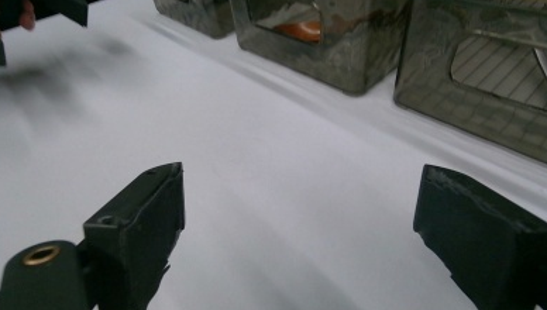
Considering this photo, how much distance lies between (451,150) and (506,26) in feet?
0.227

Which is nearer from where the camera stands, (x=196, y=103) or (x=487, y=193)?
(x=487, y=193)

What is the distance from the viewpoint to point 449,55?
0.173 m

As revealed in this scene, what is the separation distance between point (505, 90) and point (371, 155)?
0.113 meters

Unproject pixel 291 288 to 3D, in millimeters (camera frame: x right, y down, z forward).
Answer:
(8, 61, 139)

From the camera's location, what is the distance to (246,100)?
24.6 centimetres

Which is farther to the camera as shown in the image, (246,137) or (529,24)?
(246,137)

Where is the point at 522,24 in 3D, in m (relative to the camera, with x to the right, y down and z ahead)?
(0.114, -0.060, 0.141)

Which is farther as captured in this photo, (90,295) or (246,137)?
(246,137)

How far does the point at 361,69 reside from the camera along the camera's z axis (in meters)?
0.217

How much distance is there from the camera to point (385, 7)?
195mm

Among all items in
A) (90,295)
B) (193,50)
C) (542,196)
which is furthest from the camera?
(193,50)

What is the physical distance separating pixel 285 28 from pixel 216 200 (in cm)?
17.8

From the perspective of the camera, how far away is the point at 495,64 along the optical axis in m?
0.237

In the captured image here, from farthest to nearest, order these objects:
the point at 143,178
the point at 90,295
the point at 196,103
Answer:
the point at 196,103 → the point at 143,178 → the point at 90,295

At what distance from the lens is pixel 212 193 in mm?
184

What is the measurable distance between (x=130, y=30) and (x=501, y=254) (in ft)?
1.434

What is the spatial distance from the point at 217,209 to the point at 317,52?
0.140 metres

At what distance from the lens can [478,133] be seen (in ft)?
0.608

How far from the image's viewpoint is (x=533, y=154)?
16.9 centimetres

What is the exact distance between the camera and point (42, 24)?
448 mm

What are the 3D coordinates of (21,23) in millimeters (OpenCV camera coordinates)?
(-236, -124, 283)
